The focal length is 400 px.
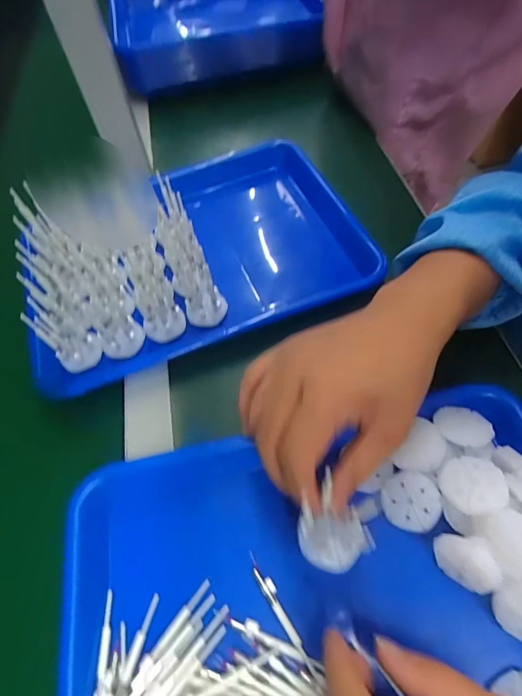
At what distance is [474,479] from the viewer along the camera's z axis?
0.815ft

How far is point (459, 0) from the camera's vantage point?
1.305 ft

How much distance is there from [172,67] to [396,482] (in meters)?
0.621

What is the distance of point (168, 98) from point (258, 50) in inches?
6.03

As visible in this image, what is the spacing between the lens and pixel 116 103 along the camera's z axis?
447 mm

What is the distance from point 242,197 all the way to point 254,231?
0.141 ft

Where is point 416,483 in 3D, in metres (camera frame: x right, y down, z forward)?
(0.107, 0.093, 0.269)

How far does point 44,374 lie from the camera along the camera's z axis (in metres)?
0.338

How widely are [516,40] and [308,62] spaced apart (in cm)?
30.2

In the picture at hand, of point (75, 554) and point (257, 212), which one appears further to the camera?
point (257, 212)

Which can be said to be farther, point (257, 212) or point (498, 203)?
point (257, 212)

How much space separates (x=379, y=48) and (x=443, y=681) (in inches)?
22.01

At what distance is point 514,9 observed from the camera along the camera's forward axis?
390 millimetres

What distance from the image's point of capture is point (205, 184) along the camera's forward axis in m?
0.473

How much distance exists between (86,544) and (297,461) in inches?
6.29

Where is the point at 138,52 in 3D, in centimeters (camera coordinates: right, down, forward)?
(-16.7, -40.4, 55.2)

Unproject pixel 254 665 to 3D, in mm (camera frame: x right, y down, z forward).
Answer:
(-4, 188, 231)

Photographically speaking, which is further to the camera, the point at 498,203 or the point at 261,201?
the point at 261,201

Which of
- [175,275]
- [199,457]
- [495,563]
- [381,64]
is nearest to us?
[495,563]

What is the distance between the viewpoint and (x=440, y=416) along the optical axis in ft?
0.941

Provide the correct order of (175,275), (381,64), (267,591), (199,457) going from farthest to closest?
(381,64)
(175,275)
(199,457)
(267,591)

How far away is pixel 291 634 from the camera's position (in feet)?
0.789

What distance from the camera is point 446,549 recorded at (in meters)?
0.240
